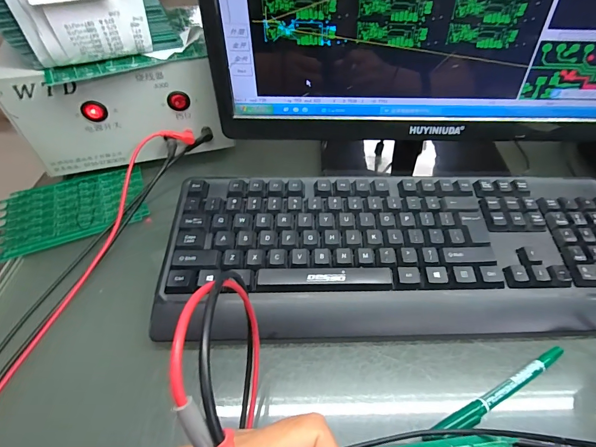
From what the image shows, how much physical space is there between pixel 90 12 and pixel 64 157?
0.16 m

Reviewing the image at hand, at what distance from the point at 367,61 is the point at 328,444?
597 mm

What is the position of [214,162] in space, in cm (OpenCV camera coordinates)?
(-10.5, -7.8, 46.1)

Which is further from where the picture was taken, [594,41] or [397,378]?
[594,41]

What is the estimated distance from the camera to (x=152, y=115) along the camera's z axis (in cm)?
38.9

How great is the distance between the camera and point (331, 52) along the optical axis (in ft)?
2.00

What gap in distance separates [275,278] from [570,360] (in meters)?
0.25

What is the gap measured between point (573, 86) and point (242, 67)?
0.32 m

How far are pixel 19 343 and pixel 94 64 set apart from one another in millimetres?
251

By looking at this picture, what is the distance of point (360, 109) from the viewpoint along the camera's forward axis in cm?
34.7

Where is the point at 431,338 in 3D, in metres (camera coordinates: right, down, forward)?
(0.114, 0.098, 0.288)

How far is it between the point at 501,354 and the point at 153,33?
0.42 metres

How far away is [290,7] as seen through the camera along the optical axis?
29.3 cm

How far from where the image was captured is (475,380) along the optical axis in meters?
0.26

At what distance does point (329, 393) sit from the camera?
0.853 ft

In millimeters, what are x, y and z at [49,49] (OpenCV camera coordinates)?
(-211, -149, 319)

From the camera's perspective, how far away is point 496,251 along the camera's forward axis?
1.004ft

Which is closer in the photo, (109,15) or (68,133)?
(109,15)

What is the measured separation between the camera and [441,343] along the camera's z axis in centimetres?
28.4

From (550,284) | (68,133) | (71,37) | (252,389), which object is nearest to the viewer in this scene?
(252,389)

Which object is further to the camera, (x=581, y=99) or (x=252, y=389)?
(x=581, y=99)

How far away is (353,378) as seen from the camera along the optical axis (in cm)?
26.7

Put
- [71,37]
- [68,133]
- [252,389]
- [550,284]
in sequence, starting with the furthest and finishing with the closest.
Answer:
1. [68,133]
2. [71,37]
3. [550,284]
4. [252,389]
